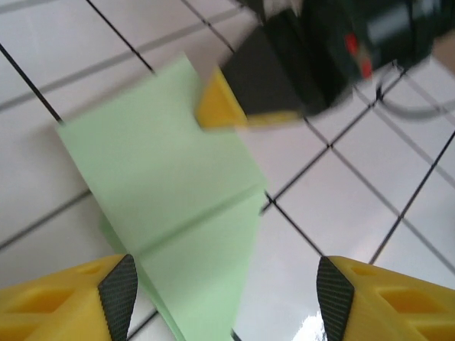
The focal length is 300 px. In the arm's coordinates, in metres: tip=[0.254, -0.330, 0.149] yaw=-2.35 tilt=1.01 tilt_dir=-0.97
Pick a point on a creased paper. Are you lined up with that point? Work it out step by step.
Creased paper: at (171, 181)
Where the gripper would land, going straight down: (172, 299)
Offset right in the picture ≈ -0.010 m
Offset up in the picture ≈ 0.069 m
Picture right, in the arm's axes = (cos(yaw), sin(yaw)) = (cos(-2.35), sin(-2.35)) = (-0.703, -0.711)
Picture up, in the arm's axes = (-sin(yaw), cos(yaw)) = (0.711, -0.703)
Move = offset right * picture right + offset up * picture up = -0.010 * (-0.703, -0.711) + 0.069 * (0.711, -0.703) = (0.056, -0.041) m
Goal = tip + move = (0.254, -0.330) + (0.056, -0.041) = (0.310, -0.371) m
Length of the move = sqrt(0.056^2 + (-0.041)^2) = 0.069 m
Lined up (within 0.02 m)? 0.069 >= 0.02, so no
